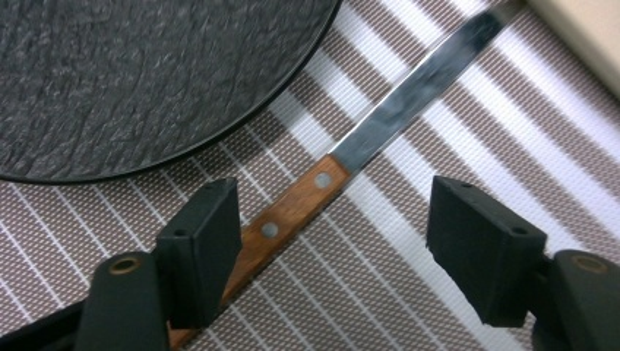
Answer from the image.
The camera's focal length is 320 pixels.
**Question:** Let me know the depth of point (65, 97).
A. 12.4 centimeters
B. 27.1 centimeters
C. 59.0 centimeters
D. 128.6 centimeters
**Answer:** A. 12.4 centimeters

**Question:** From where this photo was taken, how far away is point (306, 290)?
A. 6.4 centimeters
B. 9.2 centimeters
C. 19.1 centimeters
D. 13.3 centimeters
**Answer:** D. 13.3 centimeters

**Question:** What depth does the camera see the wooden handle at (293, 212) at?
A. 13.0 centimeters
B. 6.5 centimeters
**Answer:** A. 13.0 centimeters

